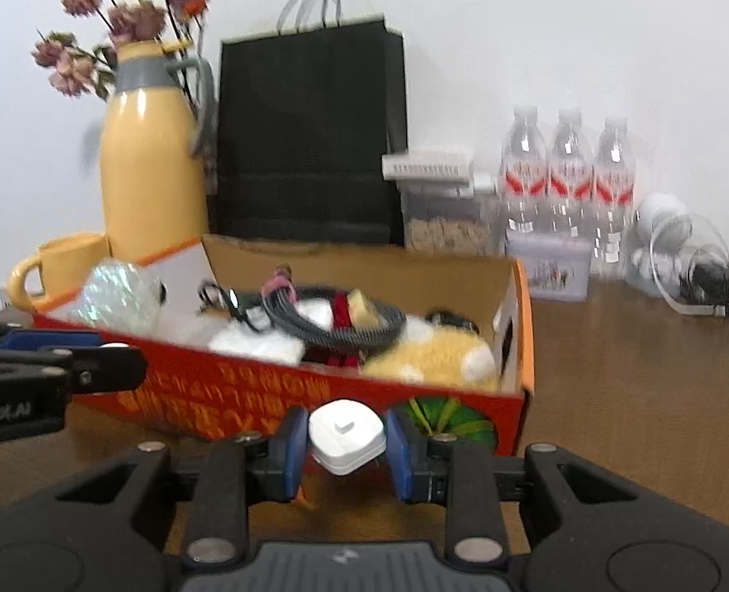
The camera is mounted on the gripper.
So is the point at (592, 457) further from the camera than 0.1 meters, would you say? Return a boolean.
true
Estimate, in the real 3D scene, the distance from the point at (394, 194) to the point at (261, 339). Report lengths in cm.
roughly 33.1 centimeters
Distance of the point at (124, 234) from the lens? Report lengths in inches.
roughly 19.5 inches
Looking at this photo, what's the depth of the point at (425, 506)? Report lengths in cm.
roughly 20.8 centimeters
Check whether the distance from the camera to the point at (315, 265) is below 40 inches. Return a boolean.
true
